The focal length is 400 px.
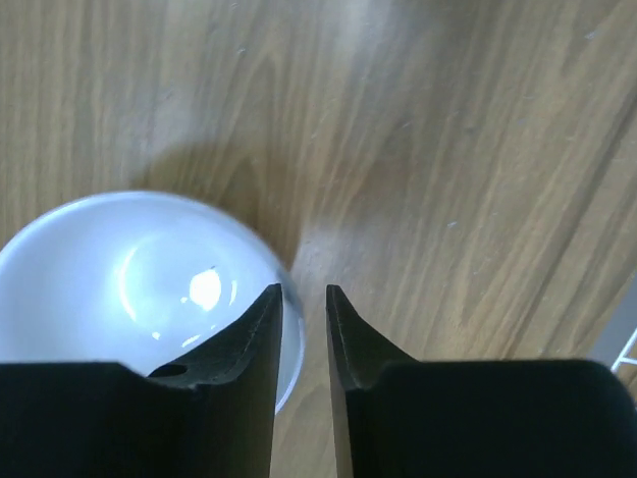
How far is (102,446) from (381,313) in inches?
7.64

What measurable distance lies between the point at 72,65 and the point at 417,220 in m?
0.172

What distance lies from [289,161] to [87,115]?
0.093 metres

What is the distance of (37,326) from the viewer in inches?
7.14

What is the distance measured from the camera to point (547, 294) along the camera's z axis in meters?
0.222

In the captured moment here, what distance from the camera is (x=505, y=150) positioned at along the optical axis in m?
0.191

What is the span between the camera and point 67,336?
0.627 feet

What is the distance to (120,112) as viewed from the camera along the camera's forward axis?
178mm

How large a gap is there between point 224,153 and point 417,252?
4.27 inches

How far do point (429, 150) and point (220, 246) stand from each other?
11.1 centimetres

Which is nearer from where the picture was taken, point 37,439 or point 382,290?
point 37,439

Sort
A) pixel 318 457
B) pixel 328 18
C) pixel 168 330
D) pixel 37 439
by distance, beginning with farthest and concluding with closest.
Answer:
pixel 318 457
pixel 168 330
pixel 328 18
pixel 37 439

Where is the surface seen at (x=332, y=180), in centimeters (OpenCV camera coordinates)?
(0.7, -2.8, 19.4)

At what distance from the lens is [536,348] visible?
0.771 ft

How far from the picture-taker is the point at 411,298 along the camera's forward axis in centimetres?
21.9

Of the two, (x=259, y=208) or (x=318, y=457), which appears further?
(x=318, y=457)

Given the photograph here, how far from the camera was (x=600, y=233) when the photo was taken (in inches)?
8.24

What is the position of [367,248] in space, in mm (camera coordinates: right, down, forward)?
(25, 5, 207)

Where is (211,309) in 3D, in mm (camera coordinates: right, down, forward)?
(-56, 37, 210)

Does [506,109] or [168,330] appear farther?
[168,330]

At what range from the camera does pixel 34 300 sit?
17.7cm

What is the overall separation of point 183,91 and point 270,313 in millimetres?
113

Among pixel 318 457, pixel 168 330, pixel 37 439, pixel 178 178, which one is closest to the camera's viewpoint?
pixel 37 439
